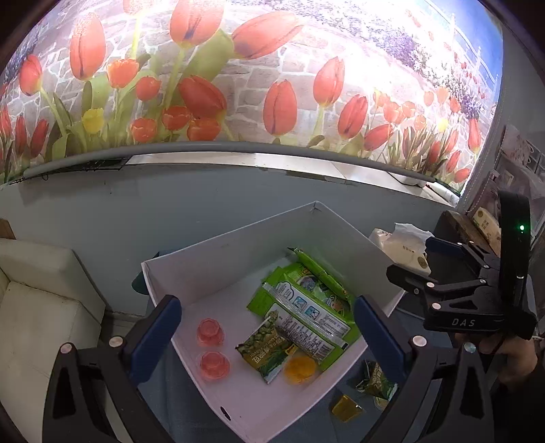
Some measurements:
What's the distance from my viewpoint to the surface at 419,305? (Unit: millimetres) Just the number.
316

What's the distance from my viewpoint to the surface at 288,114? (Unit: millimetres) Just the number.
314

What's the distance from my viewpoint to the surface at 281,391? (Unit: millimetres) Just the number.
219

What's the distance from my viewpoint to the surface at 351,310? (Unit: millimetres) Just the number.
299

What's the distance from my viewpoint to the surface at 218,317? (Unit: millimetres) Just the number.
286

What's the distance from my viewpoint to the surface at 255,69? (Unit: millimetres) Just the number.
247

